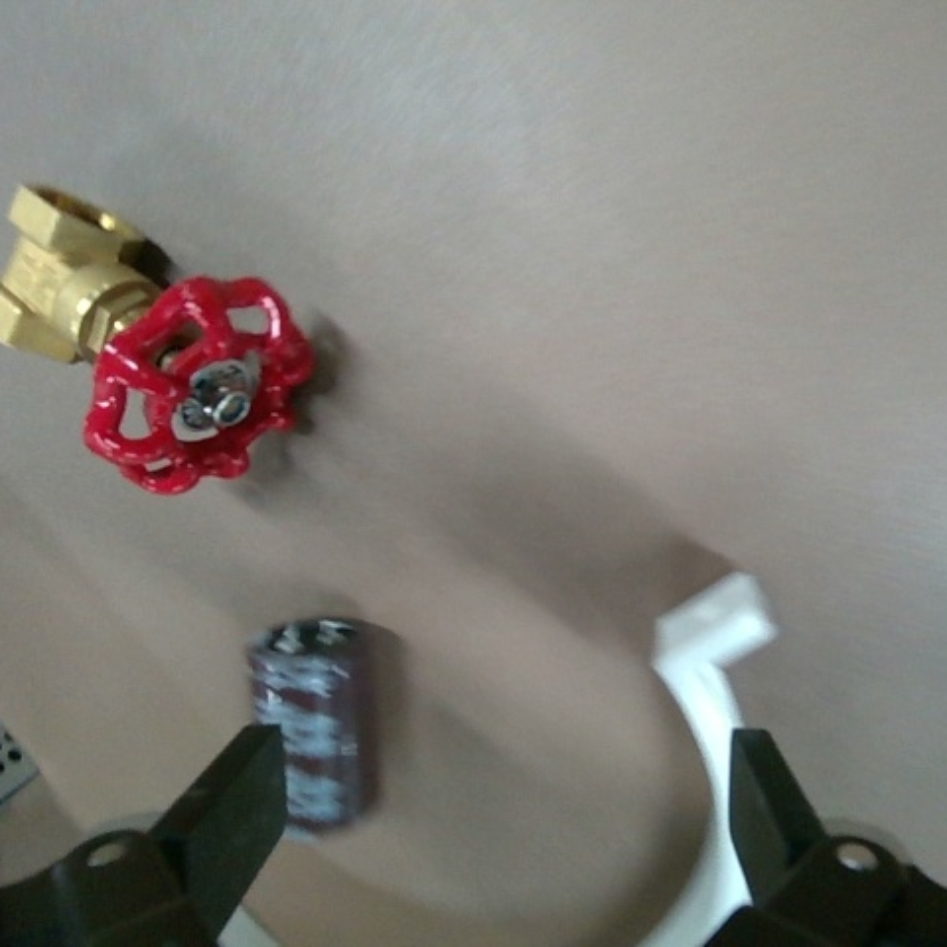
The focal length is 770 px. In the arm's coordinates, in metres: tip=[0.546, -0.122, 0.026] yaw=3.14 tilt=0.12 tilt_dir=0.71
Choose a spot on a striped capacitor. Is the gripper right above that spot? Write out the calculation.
Striped capacitor: at (322, 723)
Where the gripper would land: (526, 703)
Gap right in the picture ≈ -0.044 m
Gap up in the picture ≈ 0.006 m, after correcting for the viewing angle (in raw pixels, the point is below the landing spot)
Picture right, in the arm's axes = (cos(yaw), sin(yaw)) = (cos(3.14), sin(3.14)) = (-1.000, 0.002)
Picture up, in the arm's axes = (-sin(yaw), cos(yaw)) = (-0.002, -1.000)
Move = gap right * picture right + gap up * picture up = -0.044 * (-1.000, 0.002) + 0.006 * (-0.002, -1.000) = (0.044, -0.006) m
Goal = tip + move = (0.546, -0.122) + (0.044, -0.006) = (0.590, -0.128) m
Length of the move = sqrt(0.044^2 + (-0.006)^2) = 0.044 m
Lined up (within 0.02 m)? 0.044 >= 0.02, so no
